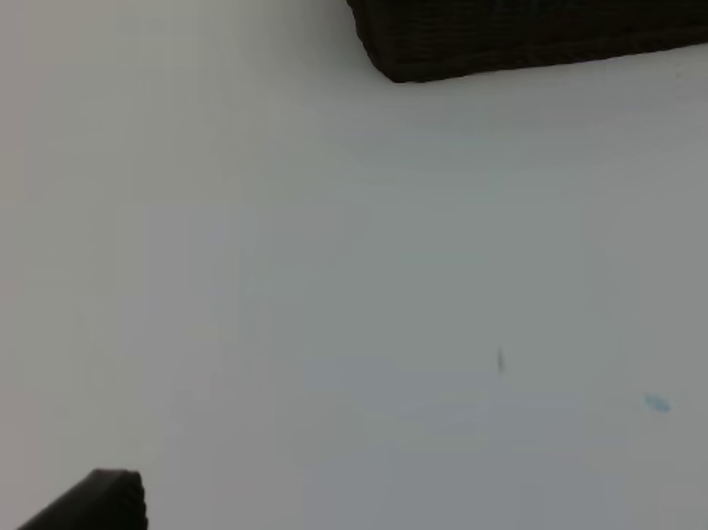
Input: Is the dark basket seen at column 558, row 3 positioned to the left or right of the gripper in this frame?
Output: Right.
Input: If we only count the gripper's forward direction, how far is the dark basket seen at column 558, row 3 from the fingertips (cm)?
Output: 37 centimeters.
